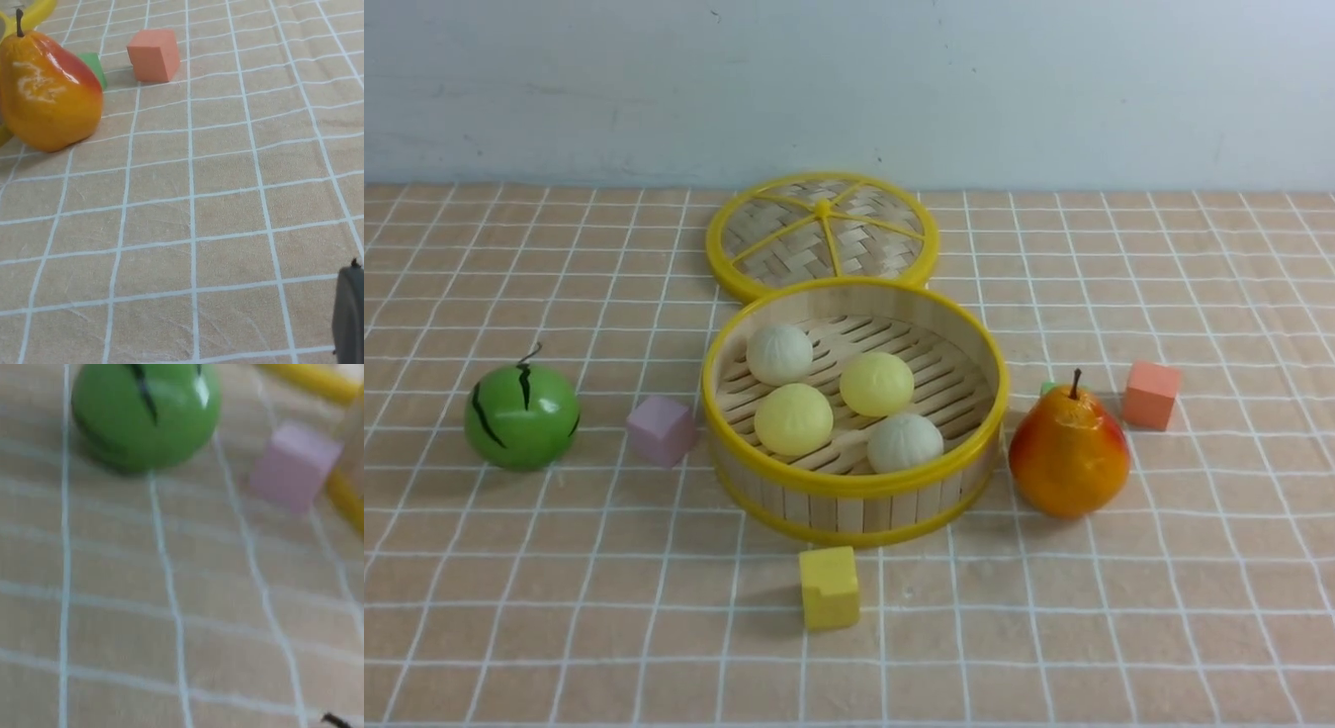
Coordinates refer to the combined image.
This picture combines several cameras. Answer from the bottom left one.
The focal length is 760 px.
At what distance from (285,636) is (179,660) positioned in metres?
0.057

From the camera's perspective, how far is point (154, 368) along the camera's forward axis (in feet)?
1.213

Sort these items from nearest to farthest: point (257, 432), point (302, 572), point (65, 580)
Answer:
point (65, 580) < point (302, 572) < point (257, 432)

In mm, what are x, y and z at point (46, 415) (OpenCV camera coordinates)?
(-73, -71, 413)

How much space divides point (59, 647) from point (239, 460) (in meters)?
0.206

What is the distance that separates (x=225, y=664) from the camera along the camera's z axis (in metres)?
0.307

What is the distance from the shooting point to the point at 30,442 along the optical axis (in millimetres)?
384

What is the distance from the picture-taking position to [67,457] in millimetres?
385

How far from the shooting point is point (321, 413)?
0.568 m

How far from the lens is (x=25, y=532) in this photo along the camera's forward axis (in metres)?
0.324

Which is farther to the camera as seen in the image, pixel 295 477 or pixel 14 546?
pixel 295 477

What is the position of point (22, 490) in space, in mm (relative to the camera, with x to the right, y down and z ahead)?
(-73, -26, 348)

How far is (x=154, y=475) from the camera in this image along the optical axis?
0.400 metres

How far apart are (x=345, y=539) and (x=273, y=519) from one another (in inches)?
1.63

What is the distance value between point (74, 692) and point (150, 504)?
0.134 metres

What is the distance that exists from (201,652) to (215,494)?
0.122 m

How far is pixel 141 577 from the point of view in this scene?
1.080 ft

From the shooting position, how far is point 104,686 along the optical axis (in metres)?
0.274

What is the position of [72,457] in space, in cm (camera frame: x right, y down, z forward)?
(-5.5, -4.5, 38.6)

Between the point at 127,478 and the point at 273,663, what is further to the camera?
the point at 127,478

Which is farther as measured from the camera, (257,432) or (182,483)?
(257,432)

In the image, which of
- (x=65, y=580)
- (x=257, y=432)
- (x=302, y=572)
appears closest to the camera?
(x=65, y=580)

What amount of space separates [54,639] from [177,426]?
0.480 feet
